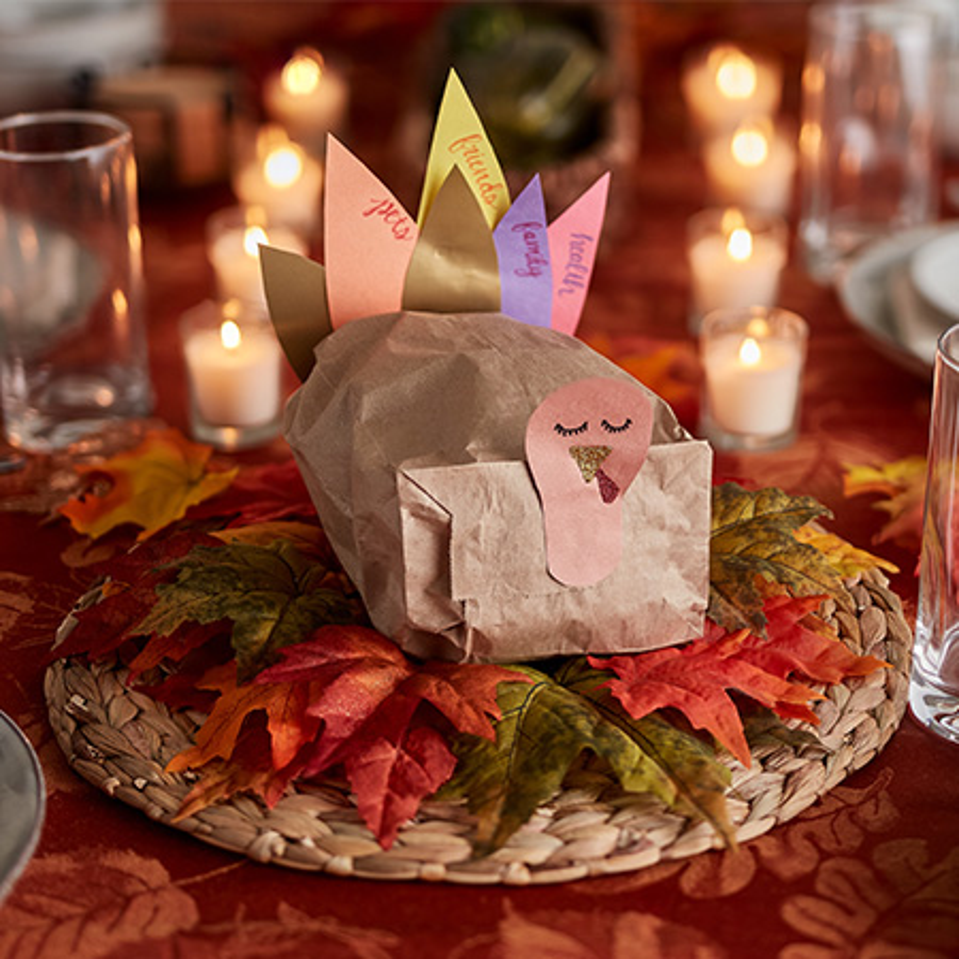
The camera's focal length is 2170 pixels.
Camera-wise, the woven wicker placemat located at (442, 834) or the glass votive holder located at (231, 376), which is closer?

woven wicker placemat

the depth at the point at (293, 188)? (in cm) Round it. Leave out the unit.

143

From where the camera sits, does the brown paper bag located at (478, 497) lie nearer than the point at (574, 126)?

yep

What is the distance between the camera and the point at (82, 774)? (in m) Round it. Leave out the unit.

0.84

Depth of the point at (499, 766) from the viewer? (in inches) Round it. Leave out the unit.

32

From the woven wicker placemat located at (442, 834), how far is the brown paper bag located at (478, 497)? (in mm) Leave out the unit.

126

